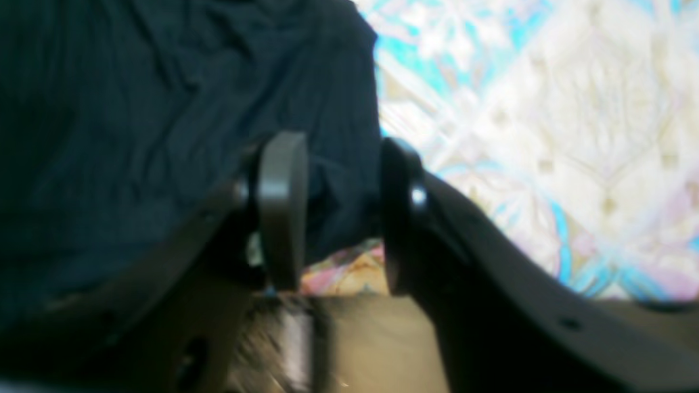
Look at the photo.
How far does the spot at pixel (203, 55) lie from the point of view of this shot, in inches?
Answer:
8.7in.
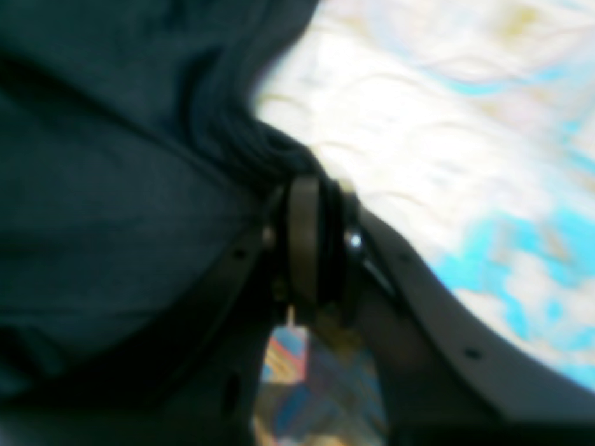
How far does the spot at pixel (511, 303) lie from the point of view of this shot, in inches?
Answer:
4.2in.
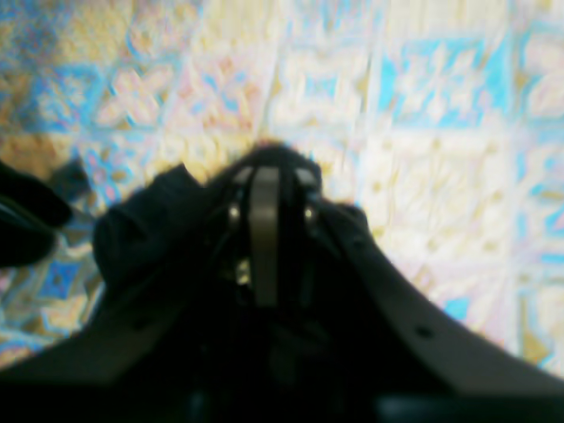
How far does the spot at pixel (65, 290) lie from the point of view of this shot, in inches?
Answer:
9.6in.
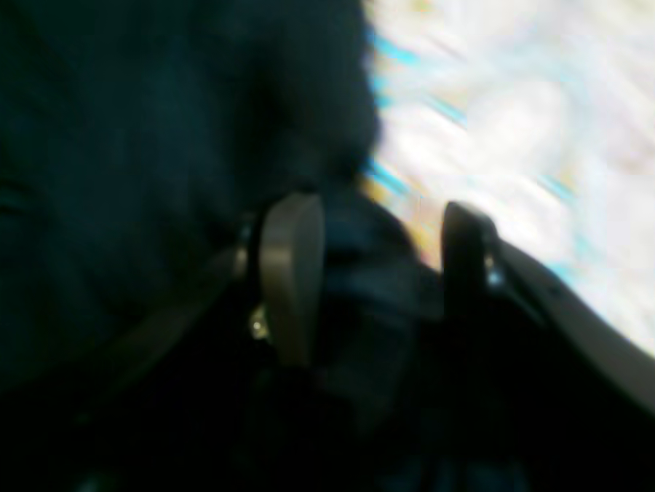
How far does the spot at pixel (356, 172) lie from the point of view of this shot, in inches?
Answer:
5.4in.
